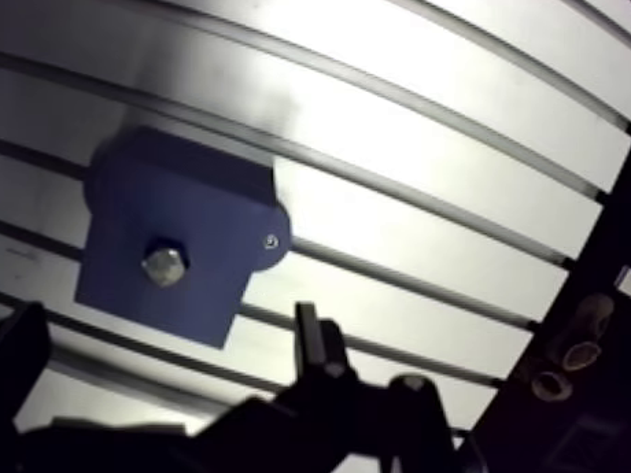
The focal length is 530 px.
> Give me the range from the camera to the spot at <591, 26>. Measure in cm. Answer in a sentence.
The picture puts the spot at <591, 26> at a depth of 26.4 centimetres.
> Check which of the spot at <139, 113> and the spot at <543, 406> is farther from the camera. Answer in a sentence.
Comparing the spot at <139, 113> with the spot at <543, 406>, the object at greater depth is the spot at <543, 406>.
> depth from camera for the spot at <334, 279>
Measure in cm. Answer in a sentence.
Seen from the camera, the spot at <334, 279> lies at a depth of 30.9 centimetres.
> Is the distance from the camera to the spot at <523, 184> smaller than the distance from the camera to the spot at <290, 19>?
no
> please estimate depth for the spot at <346, 173>
Measure in cm. Answer in a sentence.
The z-distance from the camera to the spot at <346, 173> is 29.3 centimetres.
> Please estimate how far the spot at <523, 184> lies from the spot at <139, 113>. Measure in cm. Answer in a sentence.
The direct distance between the spot at <523, 184> and the spot at <139, 113> works out to 22.3 centimetres.
